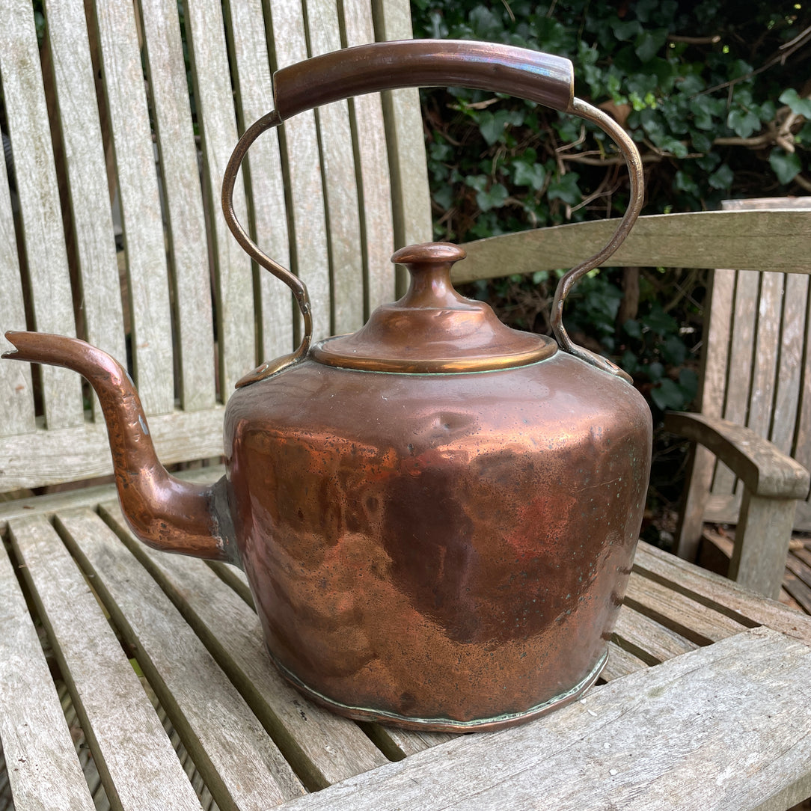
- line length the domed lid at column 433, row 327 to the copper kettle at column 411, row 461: 0.08 m.
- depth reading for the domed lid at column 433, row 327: 0.41 m.
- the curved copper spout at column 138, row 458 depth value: 0.45 m.
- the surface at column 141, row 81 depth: 0.67 m.
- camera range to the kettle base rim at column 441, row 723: 0.41 m.
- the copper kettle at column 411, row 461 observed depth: 0.37 m.
